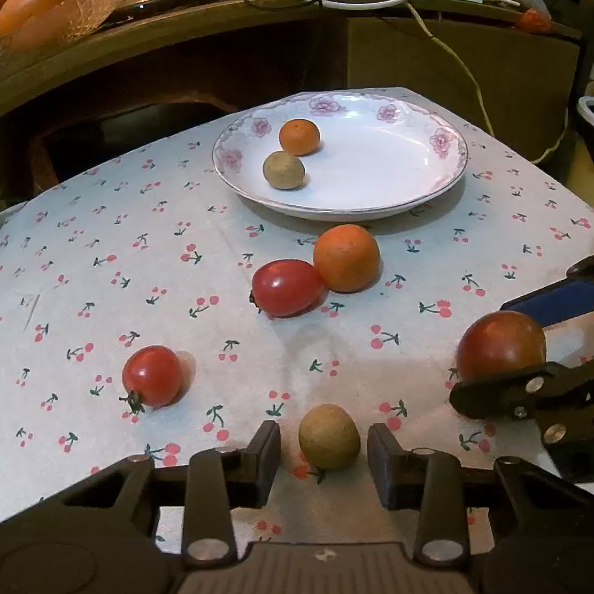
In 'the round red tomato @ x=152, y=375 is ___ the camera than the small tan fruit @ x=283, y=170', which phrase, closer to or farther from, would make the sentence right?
closer to

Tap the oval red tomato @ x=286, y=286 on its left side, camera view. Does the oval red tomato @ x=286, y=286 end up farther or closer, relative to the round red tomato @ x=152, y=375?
farther

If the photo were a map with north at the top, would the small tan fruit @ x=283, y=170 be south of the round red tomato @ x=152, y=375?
no

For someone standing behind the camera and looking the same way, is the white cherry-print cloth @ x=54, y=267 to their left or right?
left

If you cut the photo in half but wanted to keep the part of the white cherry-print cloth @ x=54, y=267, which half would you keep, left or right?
left

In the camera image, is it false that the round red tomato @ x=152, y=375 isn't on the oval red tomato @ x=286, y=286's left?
yes

